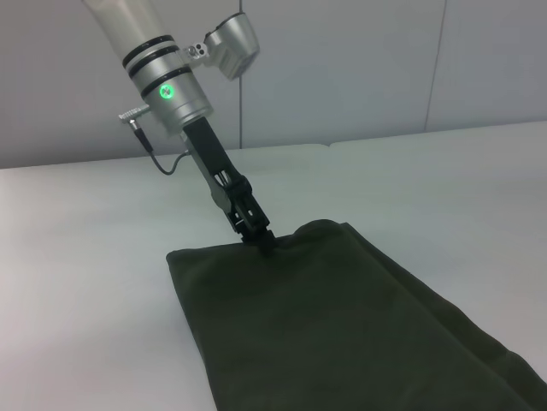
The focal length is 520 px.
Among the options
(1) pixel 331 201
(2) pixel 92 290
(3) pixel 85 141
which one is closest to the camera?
(2) pixel 92 290

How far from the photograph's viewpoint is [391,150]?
0.938 m

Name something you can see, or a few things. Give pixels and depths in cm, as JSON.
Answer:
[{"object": "green light", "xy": [166, 92], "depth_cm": 48.0}]

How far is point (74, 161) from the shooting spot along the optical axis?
0.862 meters

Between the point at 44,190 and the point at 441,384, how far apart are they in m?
0.587

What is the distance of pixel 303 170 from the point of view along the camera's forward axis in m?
0.832

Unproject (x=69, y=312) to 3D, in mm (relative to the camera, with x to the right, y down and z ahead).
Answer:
(-194, 97, 486)

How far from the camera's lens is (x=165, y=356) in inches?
16.84

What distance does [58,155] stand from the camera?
853 millimetres

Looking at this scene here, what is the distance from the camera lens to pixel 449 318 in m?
0.484

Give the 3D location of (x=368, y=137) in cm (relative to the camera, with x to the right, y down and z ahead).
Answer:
(17.8, -13.7, 102.0)

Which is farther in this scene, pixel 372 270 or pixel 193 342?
pixel 372 270

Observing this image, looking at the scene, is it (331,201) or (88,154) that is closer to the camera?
(331,201)

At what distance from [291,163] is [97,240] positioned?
362mm

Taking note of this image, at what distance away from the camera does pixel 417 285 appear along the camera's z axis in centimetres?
53.0

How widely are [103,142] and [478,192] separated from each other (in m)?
0.598

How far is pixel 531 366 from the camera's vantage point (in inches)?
16.81

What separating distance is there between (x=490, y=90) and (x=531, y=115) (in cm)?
13.3
